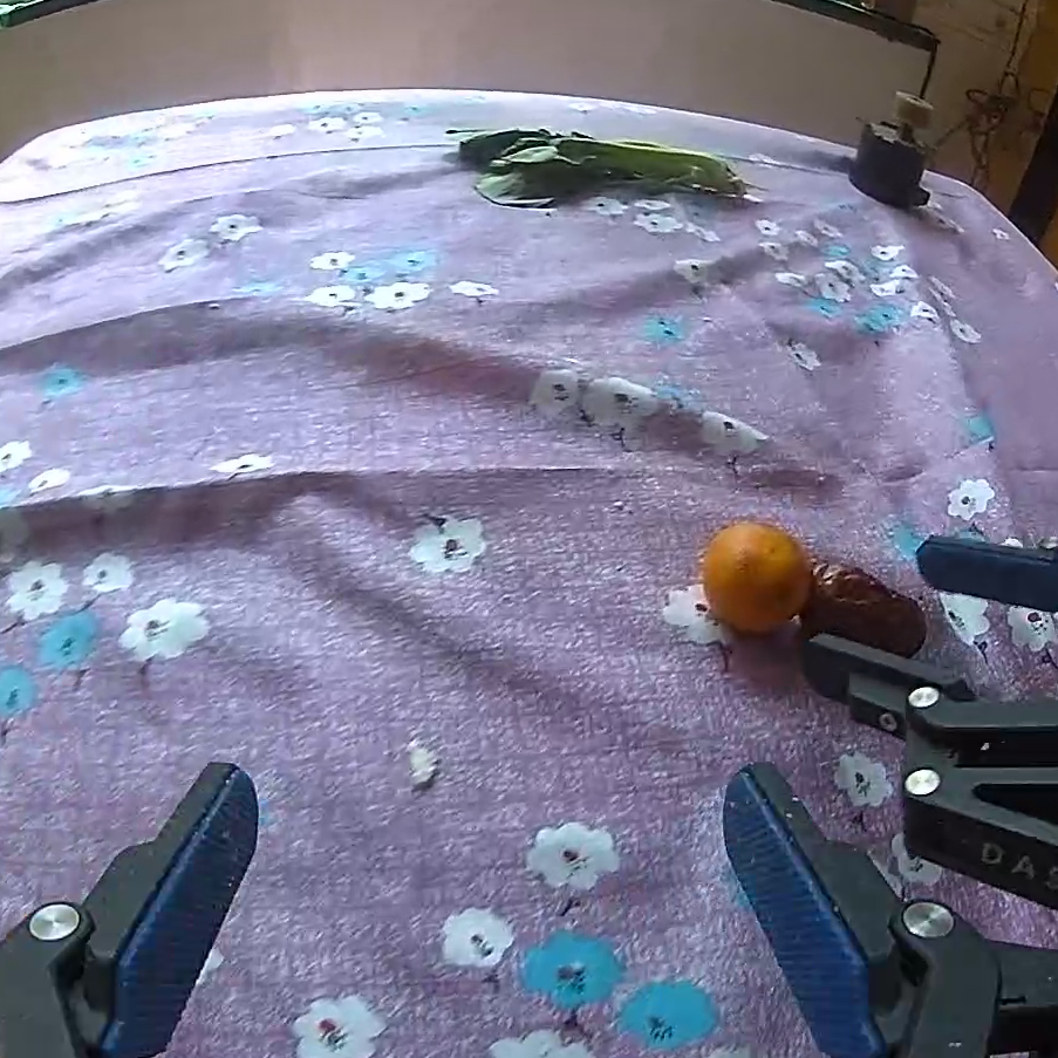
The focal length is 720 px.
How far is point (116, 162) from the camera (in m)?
0.42
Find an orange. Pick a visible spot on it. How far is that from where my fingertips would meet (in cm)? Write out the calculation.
Where the fingertips would meet: pixel (491, 764), depth ≈ 13.1 cm
Orange: pixel (757, 577), depth ≈ 19.6 cm
Forward = object depth - fingertip depth = 19.6 - 13.1 = 6.5 cm
Right of the fingertips ≈ 7.6 cm
Down from the fingertips ≈ -3.5 cm
Total distance = √(forward² + right² + down²) = √(6.5² + 7.6² + (-3.5)²) = 10.6 cm
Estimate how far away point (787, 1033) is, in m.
0.14
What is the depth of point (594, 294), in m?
0.31
